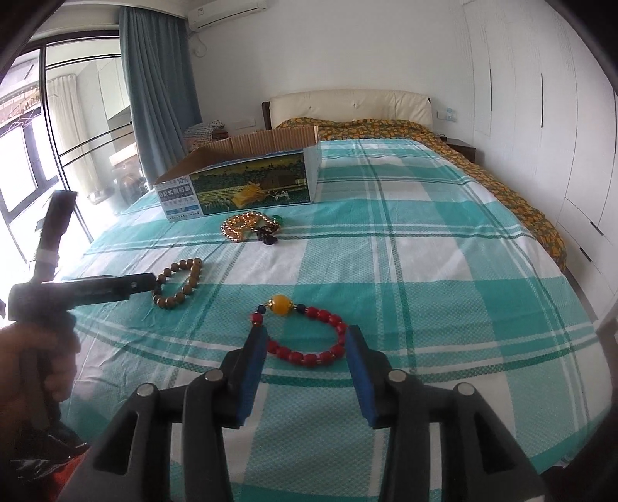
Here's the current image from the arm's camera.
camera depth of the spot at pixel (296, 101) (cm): 194
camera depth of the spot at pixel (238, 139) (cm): 46
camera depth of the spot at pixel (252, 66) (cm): 180
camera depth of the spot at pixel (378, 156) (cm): 52
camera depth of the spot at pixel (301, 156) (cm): 30
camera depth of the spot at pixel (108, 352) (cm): 17
